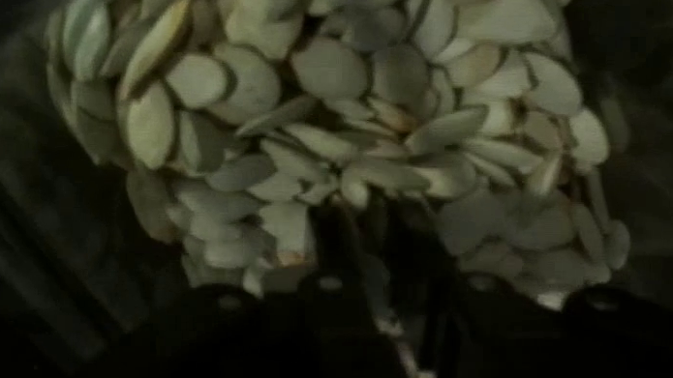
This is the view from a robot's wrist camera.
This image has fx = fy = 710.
**Question:** how about the point at (670, 145), is it farther than 9 in from the camera
Return a boolean.
**Answer:** False

**Question:** What depth does the camera see the point at (38, 230) at?
**Answer:** The camera depth at the point at (38, 230) is 4.7 in.

**Question:** If you stretched a string from the point at (167, 122) straight to the point at (580, 13), how long would it be?
**Answer:** A string stretched from the point at (167, 122) to the point at (580, 13) would measure 3.3 in.

